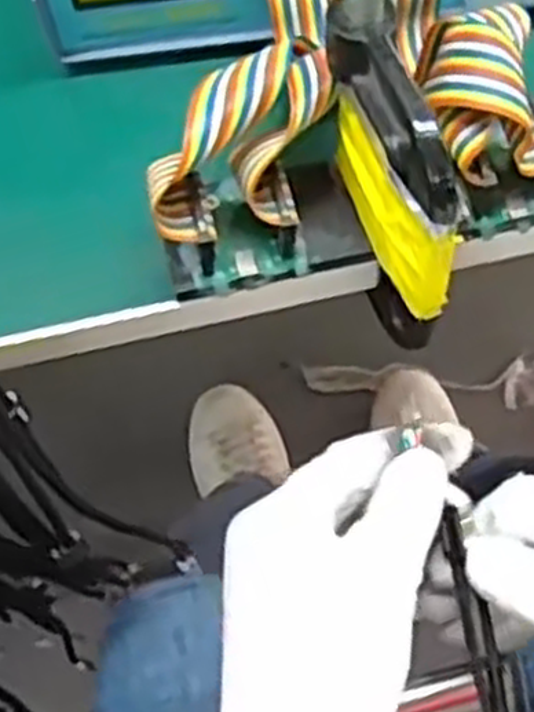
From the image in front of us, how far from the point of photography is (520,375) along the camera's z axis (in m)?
1.188

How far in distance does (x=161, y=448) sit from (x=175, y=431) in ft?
0.080

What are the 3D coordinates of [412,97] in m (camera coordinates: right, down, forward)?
(0.047, -0.084, 0.320)

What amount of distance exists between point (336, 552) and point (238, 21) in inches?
9.00

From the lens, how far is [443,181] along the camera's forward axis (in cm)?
31.7

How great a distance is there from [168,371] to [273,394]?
0.128 meters

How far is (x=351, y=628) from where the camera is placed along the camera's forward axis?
335mm

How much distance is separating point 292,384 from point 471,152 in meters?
0.867

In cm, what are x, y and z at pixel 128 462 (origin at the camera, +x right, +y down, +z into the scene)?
(-15.7, 11.9, 117.9)

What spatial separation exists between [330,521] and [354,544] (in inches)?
0.44

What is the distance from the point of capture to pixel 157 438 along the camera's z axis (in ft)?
3.918

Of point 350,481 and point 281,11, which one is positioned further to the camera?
point 281,11

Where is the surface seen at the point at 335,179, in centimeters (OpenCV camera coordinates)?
(2.8, -7.1, 40.4)

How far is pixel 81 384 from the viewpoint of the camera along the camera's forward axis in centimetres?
115.3

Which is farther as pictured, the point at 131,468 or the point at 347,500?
the point at 131,468

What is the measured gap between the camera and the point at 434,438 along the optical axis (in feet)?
1.211

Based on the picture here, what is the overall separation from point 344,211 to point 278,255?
3.4 centimetres

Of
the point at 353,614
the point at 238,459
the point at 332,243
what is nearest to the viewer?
the point at 353,614

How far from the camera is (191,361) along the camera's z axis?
1.206 metres

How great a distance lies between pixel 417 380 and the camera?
115.5 centimetres

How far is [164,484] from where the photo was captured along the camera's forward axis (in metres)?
1.193

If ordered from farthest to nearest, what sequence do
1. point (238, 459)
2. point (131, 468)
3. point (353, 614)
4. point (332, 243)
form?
point (131, 468), point (238, 459), point (332, 243), point (353, 614)

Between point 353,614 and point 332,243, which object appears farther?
point 332,243
